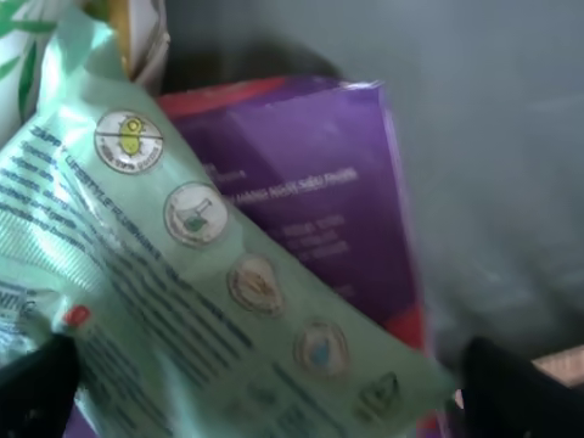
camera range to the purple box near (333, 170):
9.7 centimeters
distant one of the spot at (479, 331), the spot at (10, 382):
the spot at (479, 331)
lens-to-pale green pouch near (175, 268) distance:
7.9 centimeters
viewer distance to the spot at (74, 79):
8.5 centimeters
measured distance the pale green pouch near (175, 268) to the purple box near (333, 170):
4.4 centimeters
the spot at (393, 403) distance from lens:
8.4 centimeters
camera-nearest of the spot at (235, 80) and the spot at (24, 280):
the spot at (24, 280)
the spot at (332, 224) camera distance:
9.9 centimeters
